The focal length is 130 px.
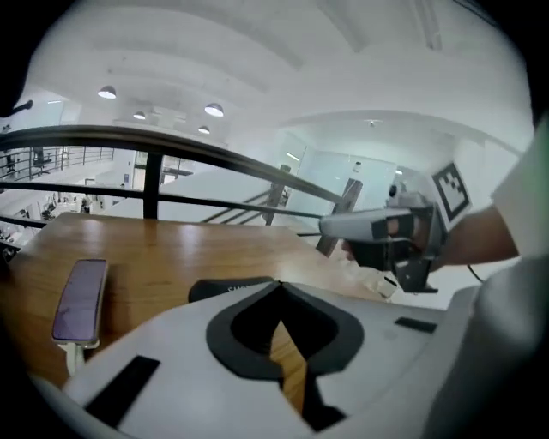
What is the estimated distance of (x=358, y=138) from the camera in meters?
2.967

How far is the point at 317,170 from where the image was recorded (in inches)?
164.79

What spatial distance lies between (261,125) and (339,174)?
2756 millimetres

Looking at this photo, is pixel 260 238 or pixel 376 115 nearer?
pixel 260 238

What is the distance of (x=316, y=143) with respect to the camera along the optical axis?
4035 millimetres

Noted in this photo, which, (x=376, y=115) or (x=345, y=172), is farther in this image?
(x=345, y=172)

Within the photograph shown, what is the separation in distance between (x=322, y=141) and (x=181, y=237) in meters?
4.806

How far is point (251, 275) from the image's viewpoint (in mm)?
311

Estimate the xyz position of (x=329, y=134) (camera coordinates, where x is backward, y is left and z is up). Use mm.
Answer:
(-3594, -1741, 2764)

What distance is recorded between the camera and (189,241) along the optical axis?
0.338 metres

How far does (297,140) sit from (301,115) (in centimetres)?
190.3

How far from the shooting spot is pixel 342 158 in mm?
3583

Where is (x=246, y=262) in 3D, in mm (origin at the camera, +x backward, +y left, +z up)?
(-353, 83, -124)

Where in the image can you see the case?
(228, 290)

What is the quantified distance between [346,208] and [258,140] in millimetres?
3328

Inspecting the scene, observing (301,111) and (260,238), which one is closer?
(260,238)

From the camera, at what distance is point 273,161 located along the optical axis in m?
3.353

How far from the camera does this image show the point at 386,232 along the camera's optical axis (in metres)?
0.100
